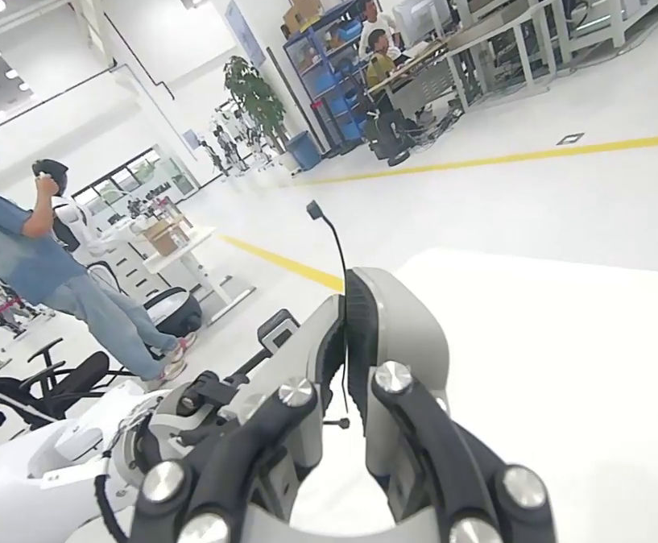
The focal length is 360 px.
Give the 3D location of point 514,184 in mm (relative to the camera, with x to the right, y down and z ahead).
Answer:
(1153, -532, 2201)

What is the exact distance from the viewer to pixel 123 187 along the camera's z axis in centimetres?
596.7

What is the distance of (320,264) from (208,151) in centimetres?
467.6

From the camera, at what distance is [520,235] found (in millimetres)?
1749

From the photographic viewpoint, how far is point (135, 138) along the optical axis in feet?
20.277

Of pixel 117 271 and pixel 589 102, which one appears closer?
pixel 589 102

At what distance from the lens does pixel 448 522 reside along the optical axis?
5.7cm

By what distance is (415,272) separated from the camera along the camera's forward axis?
714 millimetres

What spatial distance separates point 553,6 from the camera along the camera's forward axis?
3.068m

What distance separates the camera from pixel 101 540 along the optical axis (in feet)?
5.140

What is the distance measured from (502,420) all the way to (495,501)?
373mm

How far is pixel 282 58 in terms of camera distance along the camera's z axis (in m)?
4.781

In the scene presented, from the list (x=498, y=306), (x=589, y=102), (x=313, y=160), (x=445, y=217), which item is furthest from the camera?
(x=313, y=160)

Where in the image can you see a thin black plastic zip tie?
(340, 253)

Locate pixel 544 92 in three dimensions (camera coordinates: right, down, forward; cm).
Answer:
(190.0, -155.4, 315.7)

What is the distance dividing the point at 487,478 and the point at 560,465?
33.9 centimetres

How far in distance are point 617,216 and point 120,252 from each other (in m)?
3.385

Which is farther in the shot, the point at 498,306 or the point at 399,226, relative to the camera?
the point at 399,226
